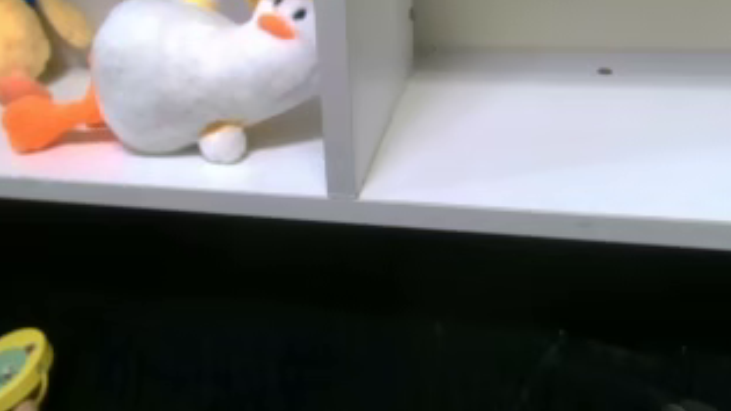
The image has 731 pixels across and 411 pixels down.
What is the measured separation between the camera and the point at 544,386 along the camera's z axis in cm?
34.7

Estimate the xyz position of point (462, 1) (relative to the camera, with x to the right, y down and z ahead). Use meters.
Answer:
(0.059, -0.126, 0.468)

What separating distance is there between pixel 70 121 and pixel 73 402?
0.139 meters

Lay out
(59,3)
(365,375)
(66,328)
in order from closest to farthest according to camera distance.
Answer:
(365,375) → (66,328) → (59,3)

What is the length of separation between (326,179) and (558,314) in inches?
5.65

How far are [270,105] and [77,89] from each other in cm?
16.2

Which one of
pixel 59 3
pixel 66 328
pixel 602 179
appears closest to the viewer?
pixel 602 179

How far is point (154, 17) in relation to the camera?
0.344 metres

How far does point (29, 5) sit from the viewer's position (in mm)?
457

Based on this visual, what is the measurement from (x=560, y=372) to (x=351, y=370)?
9.4 cm

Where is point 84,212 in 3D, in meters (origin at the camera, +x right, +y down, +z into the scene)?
(-0.187, 0.005, 0.494)

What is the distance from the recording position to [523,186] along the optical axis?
32.6 cm

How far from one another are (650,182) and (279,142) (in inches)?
6.63

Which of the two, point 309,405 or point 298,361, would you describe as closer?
point 309,405

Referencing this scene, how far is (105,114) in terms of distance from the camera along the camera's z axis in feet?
1.197

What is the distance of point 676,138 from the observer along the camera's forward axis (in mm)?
364

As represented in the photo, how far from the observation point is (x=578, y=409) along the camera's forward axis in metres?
0.334

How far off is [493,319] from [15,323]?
0.251 metres

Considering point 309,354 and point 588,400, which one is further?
point 309,354

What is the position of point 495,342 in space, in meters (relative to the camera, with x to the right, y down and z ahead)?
(0.061, 0.065, 0.371)

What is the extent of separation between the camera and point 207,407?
0.342m

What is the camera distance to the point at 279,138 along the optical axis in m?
0.374
